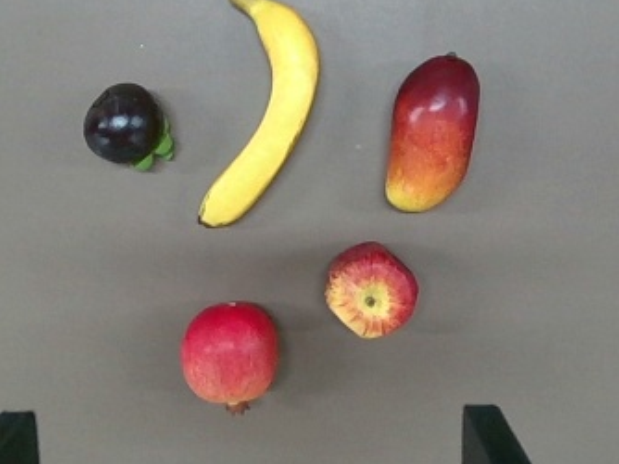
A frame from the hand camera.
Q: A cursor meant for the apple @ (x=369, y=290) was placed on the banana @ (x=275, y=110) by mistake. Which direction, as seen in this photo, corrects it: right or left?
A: Right
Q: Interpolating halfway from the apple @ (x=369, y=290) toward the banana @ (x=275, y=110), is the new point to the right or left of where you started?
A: Left
